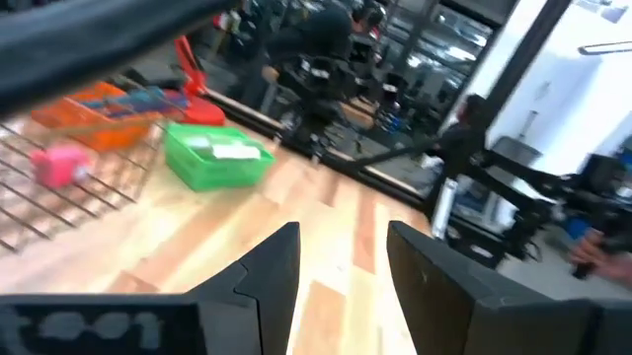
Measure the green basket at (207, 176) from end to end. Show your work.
Real size ~ 16.5 cm
Edges: (166, 156), (272, 163)
Size in the image = sqrt((272 - 166)**2 + (163 - 156)**2) = 106 px
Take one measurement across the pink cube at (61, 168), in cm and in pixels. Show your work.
Real size ~ 4.3 cm
Edges: (57, 146), (65, 185)
Size in the image = sqrt((65 - 57)**2 + (185 - 146)**2) = 40 px
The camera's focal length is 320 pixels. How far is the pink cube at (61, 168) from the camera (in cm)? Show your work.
Depth = focal length * real size / size in the image = 320 * 4.3 / 40 = 34.4 cm
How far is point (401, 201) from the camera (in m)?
0.807
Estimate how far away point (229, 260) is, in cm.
36.2
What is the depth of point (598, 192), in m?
0.674
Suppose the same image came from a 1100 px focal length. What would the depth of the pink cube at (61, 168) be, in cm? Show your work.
Depth = focal length * real size / size in the image = 1100 * 4.3 / 40 = 118.2 cm
